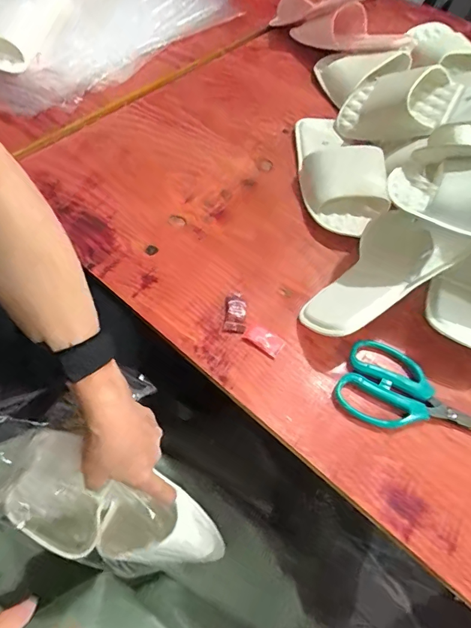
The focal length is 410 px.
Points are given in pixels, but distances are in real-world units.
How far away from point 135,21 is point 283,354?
620mm

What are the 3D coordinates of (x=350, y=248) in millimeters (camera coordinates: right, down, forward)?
(135, -76, 485)

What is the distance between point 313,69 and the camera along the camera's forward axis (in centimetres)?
67.1

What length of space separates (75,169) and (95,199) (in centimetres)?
6.1

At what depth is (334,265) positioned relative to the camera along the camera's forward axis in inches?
18.80

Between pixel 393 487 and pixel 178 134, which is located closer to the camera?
pixel 393 487

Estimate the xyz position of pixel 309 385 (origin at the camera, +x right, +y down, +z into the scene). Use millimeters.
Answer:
(72, 69, 400)

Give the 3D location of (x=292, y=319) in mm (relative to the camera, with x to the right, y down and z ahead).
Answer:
(60, 5, 438)

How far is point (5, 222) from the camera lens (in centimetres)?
26.6

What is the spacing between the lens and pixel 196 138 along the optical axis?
59.2 centimetres

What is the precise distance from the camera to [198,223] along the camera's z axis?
19.76 inches

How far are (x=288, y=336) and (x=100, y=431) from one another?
20.1 cm

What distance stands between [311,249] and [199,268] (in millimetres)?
134

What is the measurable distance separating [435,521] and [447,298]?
0.215 metres

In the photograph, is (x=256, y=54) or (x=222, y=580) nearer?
(x=222, y=580)

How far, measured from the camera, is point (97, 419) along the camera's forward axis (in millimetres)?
323

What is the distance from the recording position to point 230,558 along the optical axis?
533mm

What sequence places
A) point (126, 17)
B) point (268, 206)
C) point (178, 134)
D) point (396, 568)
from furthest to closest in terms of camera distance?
point (396, 568)
point (126, 17)
point (178, 134)
point (268, 206)

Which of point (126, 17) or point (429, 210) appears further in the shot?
point (126, 17)

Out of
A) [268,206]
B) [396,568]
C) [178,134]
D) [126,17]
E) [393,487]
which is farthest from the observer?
[396,568]

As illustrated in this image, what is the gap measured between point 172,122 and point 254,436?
545 millimetres

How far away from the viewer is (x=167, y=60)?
678 millimetres

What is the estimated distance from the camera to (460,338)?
0.385 meters
